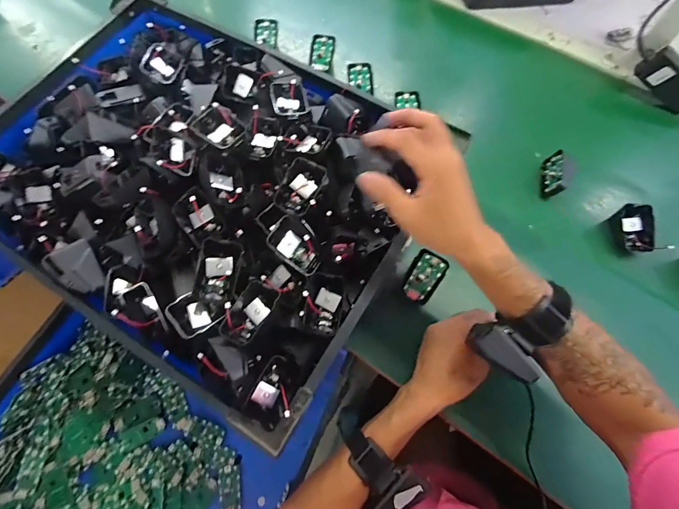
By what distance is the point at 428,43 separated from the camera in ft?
2.544

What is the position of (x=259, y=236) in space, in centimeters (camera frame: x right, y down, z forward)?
(-10.0, -2.3, 43.4)

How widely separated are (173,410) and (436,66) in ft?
2.825

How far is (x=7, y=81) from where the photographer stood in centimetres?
62.9

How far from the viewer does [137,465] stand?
528mm

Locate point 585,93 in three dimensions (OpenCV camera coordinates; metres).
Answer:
(0.462, -0.304, 0.664)

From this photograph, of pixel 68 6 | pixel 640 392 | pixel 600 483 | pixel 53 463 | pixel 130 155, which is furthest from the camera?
pixel 68 6

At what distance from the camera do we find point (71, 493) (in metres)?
0.503

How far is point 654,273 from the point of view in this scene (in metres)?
0.507

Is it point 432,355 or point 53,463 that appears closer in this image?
point 432,355

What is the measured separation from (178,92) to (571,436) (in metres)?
0.695

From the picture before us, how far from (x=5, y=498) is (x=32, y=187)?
17.34 inches

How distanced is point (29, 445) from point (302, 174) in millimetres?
566

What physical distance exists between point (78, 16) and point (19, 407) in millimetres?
758

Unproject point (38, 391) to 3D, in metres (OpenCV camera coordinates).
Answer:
(-0.462, 0.211, 0.532)

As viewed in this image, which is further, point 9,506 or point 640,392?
point 9,506

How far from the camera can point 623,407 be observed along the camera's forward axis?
0.312m

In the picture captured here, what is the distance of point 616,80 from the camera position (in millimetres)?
647

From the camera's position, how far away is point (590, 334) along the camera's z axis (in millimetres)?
321

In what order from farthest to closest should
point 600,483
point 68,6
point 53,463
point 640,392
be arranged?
point 68,6
point 53,463
point 600,483
point 640,392

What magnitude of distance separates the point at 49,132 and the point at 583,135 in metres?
0.915

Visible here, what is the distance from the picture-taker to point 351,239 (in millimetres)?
411

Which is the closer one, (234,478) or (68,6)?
(234,478)
